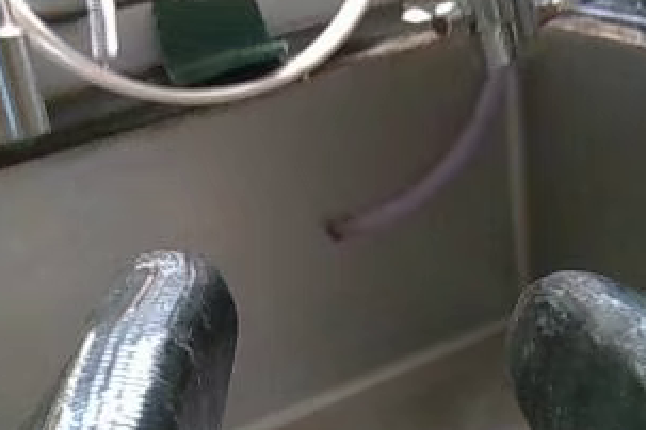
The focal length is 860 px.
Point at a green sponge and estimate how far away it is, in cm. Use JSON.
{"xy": [216, 39], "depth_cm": 49.4}
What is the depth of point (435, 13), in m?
0.374
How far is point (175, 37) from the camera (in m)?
0.493
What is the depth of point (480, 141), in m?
0.554
